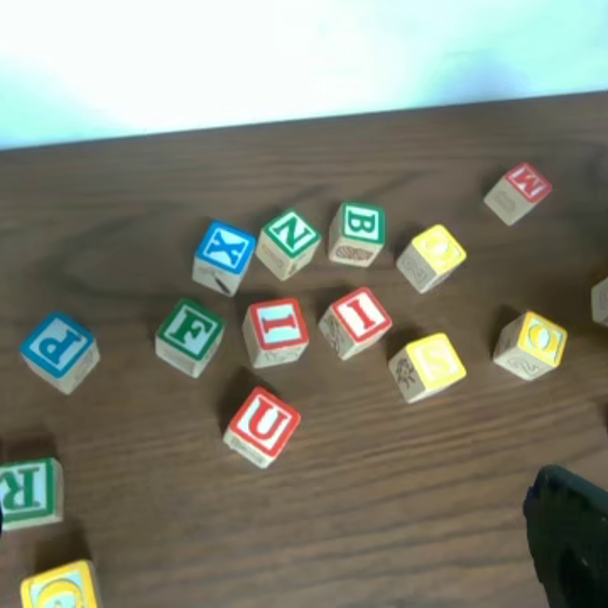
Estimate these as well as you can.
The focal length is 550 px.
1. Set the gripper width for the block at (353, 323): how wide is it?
4.1 centimetres.
